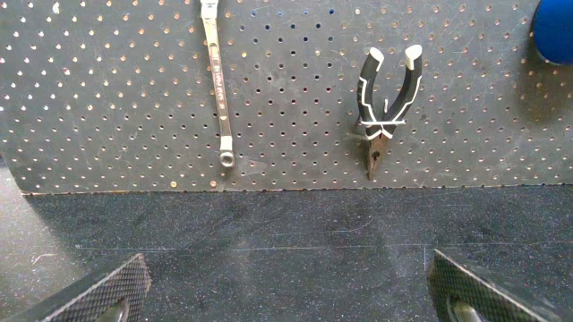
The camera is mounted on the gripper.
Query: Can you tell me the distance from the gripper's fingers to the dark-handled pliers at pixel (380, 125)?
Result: roughly 24.4 centimeters
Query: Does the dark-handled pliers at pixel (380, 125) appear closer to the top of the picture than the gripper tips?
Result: yes
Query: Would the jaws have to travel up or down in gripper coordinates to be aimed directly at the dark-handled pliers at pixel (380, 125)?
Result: down
